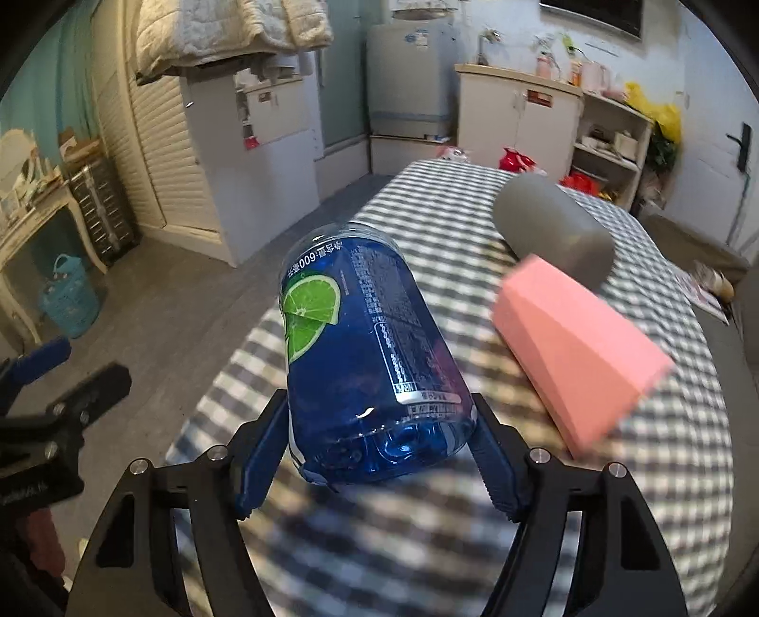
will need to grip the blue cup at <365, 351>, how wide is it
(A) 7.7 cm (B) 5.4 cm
B
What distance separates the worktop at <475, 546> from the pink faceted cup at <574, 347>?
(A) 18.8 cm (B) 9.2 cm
B
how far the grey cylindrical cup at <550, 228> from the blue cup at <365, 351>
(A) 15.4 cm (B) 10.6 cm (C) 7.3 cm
A
